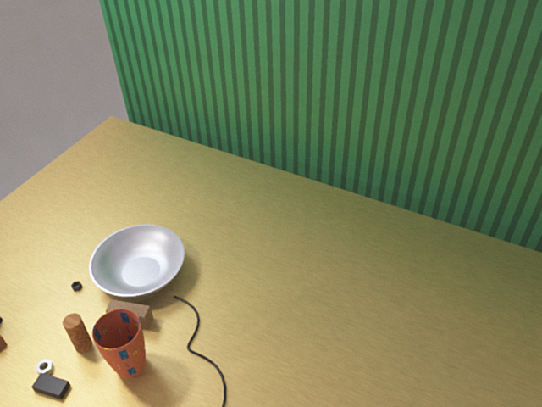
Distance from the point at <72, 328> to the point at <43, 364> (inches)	4
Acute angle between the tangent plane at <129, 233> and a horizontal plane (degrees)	59
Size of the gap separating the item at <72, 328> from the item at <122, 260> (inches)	3
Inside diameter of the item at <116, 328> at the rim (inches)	3
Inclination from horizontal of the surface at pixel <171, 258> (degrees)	35
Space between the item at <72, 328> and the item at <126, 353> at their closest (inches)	2
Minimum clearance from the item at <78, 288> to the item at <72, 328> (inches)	5
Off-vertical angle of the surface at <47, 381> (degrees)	90
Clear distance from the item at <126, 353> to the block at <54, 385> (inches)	3
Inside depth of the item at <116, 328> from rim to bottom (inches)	4
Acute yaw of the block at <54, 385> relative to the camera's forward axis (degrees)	72
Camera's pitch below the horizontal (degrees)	43
